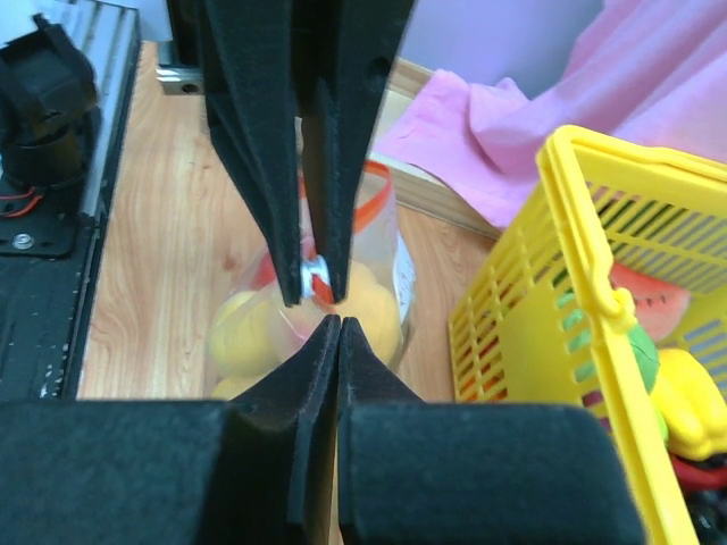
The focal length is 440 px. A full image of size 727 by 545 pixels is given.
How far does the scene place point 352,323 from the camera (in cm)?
13.6

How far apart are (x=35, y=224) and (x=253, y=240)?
0.20 metres

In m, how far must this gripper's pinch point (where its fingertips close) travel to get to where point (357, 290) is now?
0.06

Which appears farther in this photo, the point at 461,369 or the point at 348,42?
the point at 461,369

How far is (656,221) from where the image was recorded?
372mm

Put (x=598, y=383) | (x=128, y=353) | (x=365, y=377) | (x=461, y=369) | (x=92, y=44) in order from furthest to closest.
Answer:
(x=92, y=44) → (x=461, y=369) → (x=128, y=353) → (x=598, y=383) → (x=365, y=377)

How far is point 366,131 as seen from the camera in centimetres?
13.3

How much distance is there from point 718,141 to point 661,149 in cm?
4.5

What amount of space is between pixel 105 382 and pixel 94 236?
0.15 metres

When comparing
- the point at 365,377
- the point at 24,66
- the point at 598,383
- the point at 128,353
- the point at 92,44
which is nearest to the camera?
the point at 365,377

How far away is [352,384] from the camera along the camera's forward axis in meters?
0.09

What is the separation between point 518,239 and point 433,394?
0.597 feet

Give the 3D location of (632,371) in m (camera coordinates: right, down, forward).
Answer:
(0.134, 0.051, 0.216)

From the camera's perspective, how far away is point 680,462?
35.1 centimetres

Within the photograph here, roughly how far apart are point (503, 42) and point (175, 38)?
0.71 m

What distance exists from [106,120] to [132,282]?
0.699 ft

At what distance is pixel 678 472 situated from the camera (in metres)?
0.34

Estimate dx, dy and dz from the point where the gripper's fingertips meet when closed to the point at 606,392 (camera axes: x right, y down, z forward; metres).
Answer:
(0.131, 0.043, 0.074)

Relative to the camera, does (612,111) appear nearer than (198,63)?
No

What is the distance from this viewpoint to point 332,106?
0.417ft

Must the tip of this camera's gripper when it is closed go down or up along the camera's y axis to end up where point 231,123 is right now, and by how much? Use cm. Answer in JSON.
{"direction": "up", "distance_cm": 7.0}

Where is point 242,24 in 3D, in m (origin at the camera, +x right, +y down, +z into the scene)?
(-0.028, -0.058, 0.104)

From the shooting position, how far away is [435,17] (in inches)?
26.41

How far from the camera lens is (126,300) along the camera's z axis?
396 millimetres

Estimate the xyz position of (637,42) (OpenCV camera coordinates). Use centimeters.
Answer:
(27.9, -22.8, 43.9)

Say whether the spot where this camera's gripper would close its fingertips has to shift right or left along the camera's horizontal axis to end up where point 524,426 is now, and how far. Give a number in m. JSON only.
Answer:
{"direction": "right", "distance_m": 0.019}

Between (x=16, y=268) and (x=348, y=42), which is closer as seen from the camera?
(x=348, y=42)
